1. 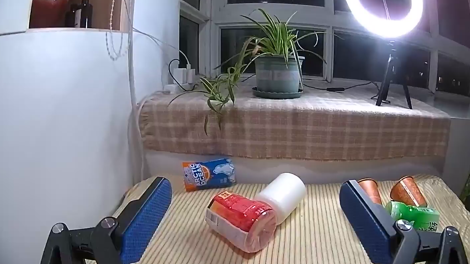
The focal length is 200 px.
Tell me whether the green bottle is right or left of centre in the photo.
right
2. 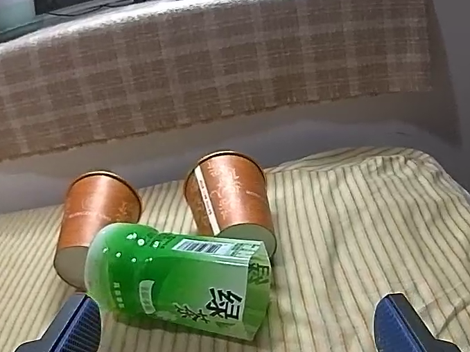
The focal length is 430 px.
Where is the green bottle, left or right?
left
